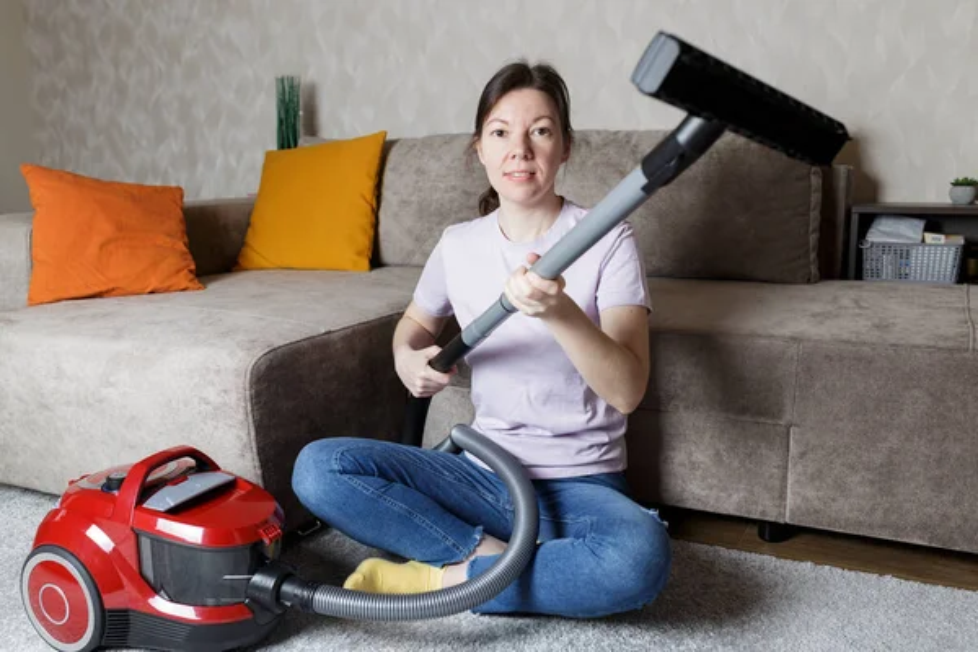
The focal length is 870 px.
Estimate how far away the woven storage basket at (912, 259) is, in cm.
229.9
